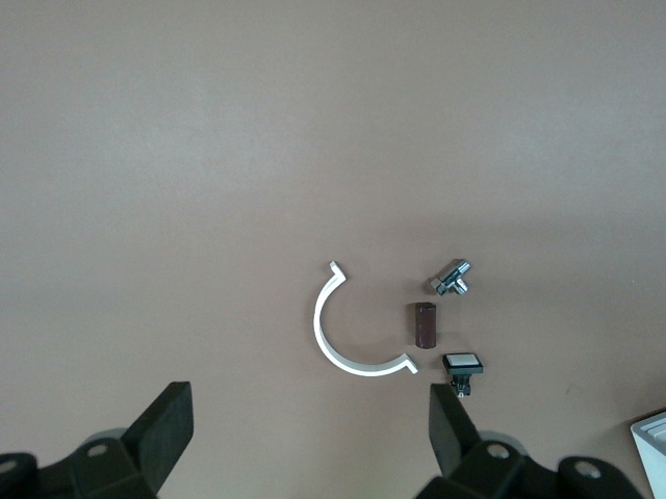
### Tool tip moves 20 cm along its heading. Still short of the white curved clamp afterwards? (Y/N)
Y

### Is the white curved clamp to the gripper's left or to its right?
right

